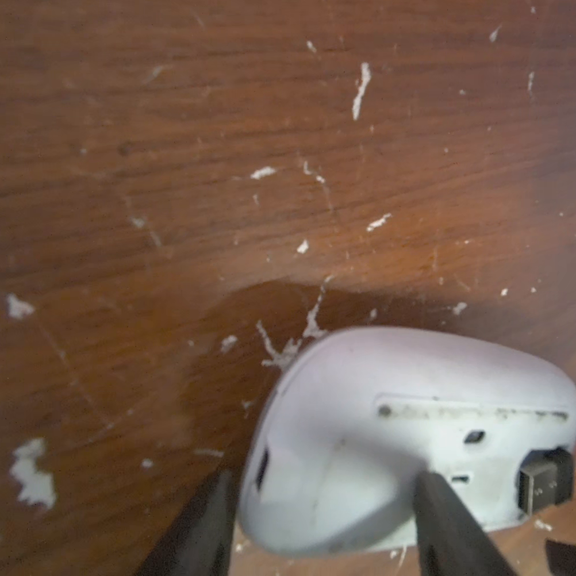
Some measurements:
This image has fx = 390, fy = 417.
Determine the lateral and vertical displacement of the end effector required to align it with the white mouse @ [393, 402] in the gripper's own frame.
Right: 1.7cm, then up: 1.8cm
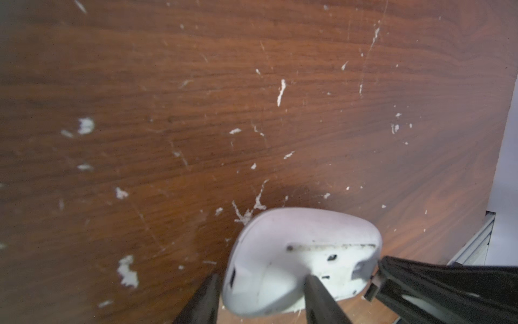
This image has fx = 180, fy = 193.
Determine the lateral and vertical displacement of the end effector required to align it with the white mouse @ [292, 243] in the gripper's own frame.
Right: 1.7cm, then up: 1.6cm
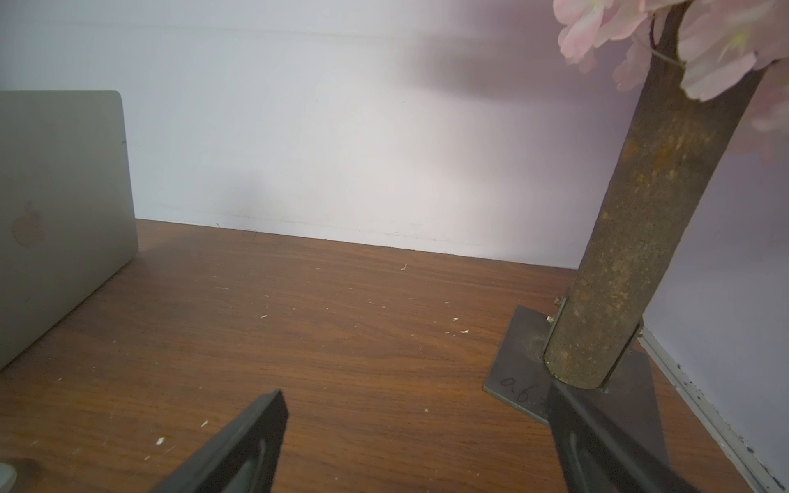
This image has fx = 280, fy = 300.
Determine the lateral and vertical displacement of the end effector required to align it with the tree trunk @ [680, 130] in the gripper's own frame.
Right: 16.7cm, then up: 7.3cm
